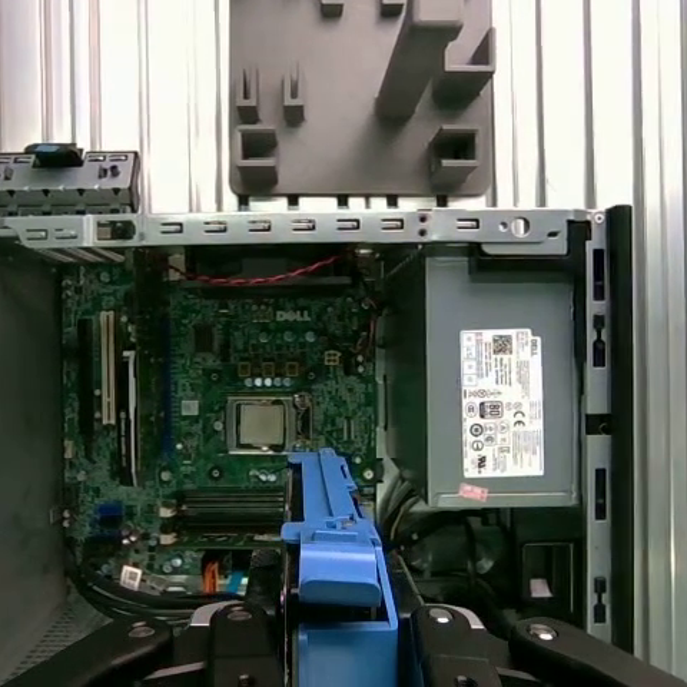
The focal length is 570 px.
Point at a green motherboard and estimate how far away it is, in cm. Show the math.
Location: (195, 382)
Opposite edges: (65, 419), (377, 414)
Size in pixels = sqrt((377 - 65)**2 + (419 - 414)**2) = 312 px
Real size ~ 24.2 cm
Depth = focal length * real size / size in pixels = 570 * 24.2 / 312 = 44.2 cm
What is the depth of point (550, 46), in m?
0.451
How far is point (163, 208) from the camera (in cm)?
45.1
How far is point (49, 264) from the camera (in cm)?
42.3
